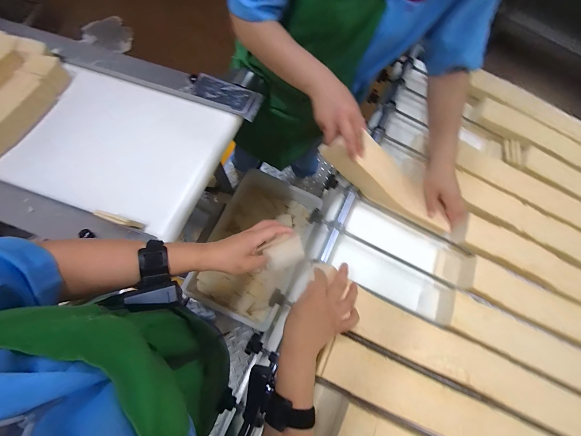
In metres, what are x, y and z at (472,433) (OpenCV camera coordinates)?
(0.312, 0.369, 0.439)

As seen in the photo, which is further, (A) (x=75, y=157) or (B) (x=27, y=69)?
(A) (x=75, y=157)

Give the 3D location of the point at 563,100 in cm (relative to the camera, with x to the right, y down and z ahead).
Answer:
(178.2, -76.7, 167.1)

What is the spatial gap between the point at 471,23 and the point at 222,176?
3.481ft

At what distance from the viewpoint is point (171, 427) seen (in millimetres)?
224

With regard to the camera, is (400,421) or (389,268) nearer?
(400,421)

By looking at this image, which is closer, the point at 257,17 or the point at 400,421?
the point at 400,421

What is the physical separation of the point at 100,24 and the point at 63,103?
111.1cm

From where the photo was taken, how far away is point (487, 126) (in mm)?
637

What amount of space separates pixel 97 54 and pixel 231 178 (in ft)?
2.732

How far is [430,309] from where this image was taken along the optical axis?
1.864 feet

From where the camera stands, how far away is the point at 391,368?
456 mm

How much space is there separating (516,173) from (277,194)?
88.5 centimetres

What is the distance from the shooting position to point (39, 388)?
0.171 metres

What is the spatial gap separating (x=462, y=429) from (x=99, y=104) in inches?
43.73

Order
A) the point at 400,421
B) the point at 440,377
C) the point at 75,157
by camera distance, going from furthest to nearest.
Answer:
the point at 75,157 > the point at 440,377 > the point at 400,421

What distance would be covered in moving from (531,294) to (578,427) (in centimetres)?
22.5

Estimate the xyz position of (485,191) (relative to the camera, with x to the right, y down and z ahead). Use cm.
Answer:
(45.1, -6.1, 59.1)

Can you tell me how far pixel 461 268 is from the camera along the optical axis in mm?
572

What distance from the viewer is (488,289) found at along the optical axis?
54.2 centimetres

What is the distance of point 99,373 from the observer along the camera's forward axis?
0.204 m

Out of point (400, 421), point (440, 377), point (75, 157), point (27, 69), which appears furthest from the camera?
point (75, 157)

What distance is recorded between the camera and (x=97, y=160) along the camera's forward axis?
83.8cm
